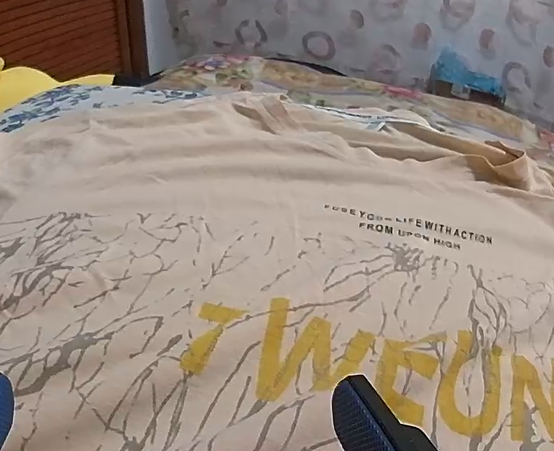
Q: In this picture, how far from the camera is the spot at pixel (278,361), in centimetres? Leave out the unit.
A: 17.1
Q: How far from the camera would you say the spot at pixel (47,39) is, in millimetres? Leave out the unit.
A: 928
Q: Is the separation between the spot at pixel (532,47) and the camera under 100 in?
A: Yes.
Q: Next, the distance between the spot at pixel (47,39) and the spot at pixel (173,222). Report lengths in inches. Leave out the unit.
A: 37.6
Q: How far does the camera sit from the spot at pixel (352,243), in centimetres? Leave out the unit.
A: 23.9
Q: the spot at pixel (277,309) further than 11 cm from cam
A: Yes.
